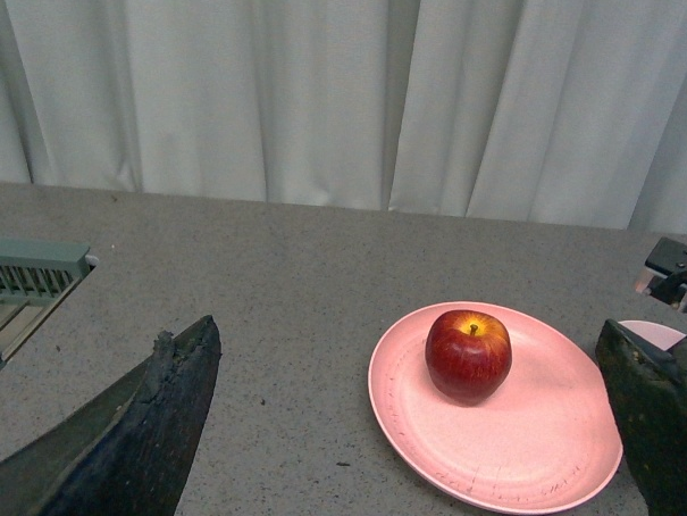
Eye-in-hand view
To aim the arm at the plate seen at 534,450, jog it 13.7 cm right and 27.5 cm down.
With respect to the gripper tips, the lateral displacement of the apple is 8.1 cm right.
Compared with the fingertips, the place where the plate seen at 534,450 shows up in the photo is lower.
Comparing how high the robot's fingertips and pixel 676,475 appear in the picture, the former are higher.
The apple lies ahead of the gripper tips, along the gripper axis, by 21.6 cm.
